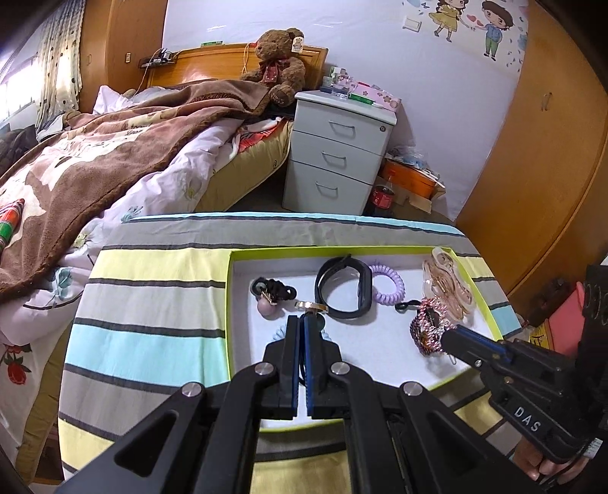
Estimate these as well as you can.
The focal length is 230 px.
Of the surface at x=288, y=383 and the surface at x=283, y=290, the surface at x=288, y=383 is higher.
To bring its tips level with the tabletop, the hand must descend 6.6 cm.
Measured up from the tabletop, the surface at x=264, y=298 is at 1.6 cm.
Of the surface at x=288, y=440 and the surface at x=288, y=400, the surface at x=288, y=440 is lower.
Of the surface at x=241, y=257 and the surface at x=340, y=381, the surface at x=340, y=381 is higher.
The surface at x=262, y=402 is 10.4 cm above the tabletop.
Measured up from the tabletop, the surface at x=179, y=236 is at 0.0 cm.
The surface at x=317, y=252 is 2.6 cm above the tabletop.
